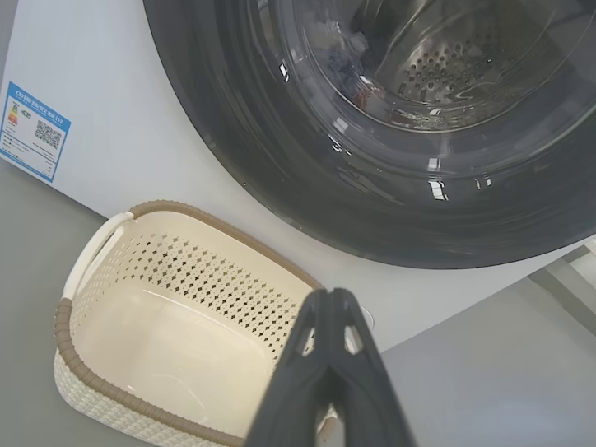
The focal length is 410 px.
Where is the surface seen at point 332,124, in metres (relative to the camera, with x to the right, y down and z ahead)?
(0.033, -0.092, 0.380)

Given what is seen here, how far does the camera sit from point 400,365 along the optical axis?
0.701 meters

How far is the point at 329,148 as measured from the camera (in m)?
0.380

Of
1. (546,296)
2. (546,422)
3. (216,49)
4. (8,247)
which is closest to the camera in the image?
(216,49)

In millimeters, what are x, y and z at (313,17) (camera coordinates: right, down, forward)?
(13, -174, 342)

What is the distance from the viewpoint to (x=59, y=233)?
1.679 ft

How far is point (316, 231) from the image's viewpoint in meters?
0.421

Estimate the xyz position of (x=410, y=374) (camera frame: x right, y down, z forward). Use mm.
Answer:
(202, 274, 708)

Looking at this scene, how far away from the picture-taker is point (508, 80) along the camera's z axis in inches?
13.56

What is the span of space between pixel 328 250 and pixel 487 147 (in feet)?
0.713

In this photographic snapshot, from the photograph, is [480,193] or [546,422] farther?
[546,422]

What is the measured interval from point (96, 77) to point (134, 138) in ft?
0.218

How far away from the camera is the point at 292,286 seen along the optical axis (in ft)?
1.702

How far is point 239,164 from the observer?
0.392 metres

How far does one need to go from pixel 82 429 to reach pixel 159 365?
0.099 m

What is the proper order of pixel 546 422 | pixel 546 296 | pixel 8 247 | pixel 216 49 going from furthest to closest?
1. pixel 546 296
2. pixel 546 422
3. pixel 8 247
4. pixel 216 49

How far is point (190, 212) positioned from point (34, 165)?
196 mm

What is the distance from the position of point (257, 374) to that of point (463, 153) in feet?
1.267

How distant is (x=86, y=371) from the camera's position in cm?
32.4

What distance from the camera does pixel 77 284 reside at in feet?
1.140

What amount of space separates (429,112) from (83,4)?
319mm

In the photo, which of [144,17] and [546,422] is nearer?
[144,17]
